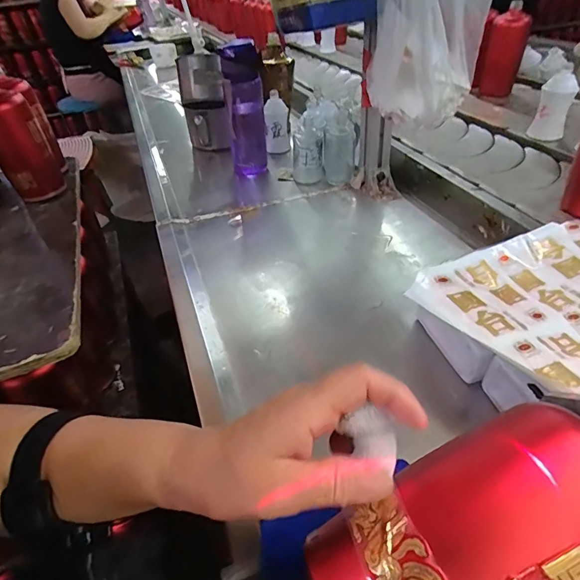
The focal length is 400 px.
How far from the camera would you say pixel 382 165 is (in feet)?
2.29

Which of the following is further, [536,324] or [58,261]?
[58,261]

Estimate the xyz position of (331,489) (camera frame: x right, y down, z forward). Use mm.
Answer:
(20, 99, 197)

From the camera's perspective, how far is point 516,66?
92.8 cm

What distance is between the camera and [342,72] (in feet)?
3.84

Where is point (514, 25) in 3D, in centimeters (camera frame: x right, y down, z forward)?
(49.8, -58.6, 88.1)

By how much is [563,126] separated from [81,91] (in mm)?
2147

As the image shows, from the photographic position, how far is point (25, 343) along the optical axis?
0.43m

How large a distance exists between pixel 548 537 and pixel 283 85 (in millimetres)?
905

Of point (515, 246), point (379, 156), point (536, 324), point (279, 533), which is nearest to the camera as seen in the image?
point (279, 533)

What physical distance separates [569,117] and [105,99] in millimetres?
2089

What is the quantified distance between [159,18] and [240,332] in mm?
2367

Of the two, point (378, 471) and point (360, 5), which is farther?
point (360, 5)

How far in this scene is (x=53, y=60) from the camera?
187.8cm

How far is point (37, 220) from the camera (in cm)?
63.3

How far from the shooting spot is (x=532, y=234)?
1.522 feet

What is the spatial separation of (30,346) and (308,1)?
50.9 cm

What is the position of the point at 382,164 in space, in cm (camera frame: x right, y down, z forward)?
(16.3, -22.1, 69.7)

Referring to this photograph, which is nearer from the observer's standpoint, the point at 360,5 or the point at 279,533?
the point at 279,533

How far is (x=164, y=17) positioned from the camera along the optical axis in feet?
7.08

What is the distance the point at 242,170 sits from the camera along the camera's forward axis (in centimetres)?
78.6

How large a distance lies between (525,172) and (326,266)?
0.38m

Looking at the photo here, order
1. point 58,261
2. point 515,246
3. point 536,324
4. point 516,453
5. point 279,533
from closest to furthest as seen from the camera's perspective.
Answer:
point 516,453 → point 279,533 → point 536,324 → point 515,246 → point 58,261
